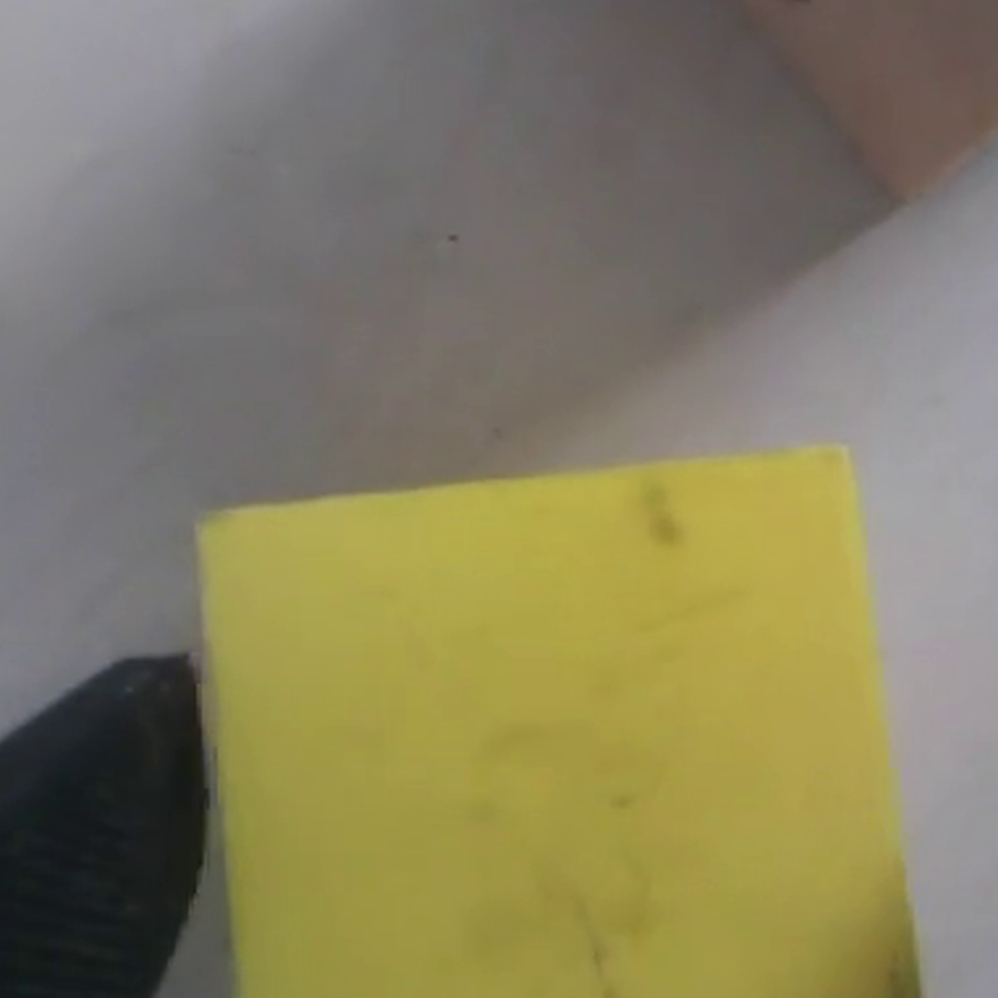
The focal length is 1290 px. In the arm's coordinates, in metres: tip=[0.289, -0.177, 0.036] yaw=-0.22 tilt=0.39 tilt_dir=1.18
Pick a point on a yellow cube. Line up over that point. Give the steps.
Yellow cube: at (546, 842)
Going straight down, the gripper lands at: (649, 759)
Error right in the picture ~ -0.010 m
Error up in the picture ~ -0.007 m
Picture right, in the arm's axes = (cos(yaw), sin(yaw)) = (cos(-0.22), sin(-0.22)) = (0.976, -0.218)
Picture up, in the arm's axes = (-sin(yaw), cos(yaw)) = (0.218, 0.976)
Move = error right * picture right + error up * picture up = -0.010 * (0.976, -0.218) + (-0.007) * (0.218, 0.976) = (-0.011, -0.005) m
New position = tip + move = (0.289, -0.177) + (-0.011, -0.005) = (0.278, -0.182) m
Length of the move = sqrt((-0.011)**2 + (-0.005)**2) = 0.012 m
Lined up to begin with (within 0.02 m)? 0.012 < 0.02, so yes
